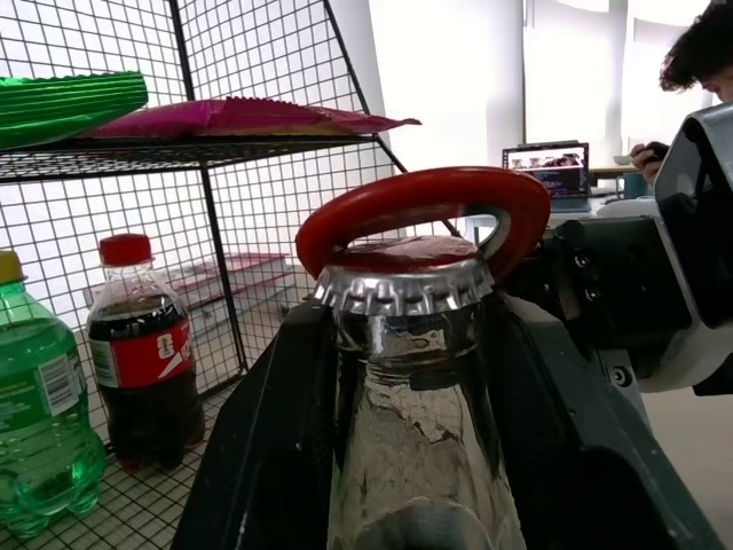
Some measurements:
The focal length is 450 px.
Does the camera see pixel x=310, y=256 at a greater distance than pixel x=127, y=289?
no
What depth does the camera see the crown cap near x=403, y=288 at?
8cm
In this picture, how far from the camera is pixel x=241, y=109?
18cm
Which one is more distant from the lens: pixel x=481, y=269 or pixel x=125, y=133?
pixel x=125, y=133
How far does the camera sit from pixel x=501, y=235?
8cm
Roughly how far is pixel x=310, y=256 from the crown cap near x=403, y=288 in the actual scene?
2cm
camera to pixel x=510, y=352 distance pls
8cm
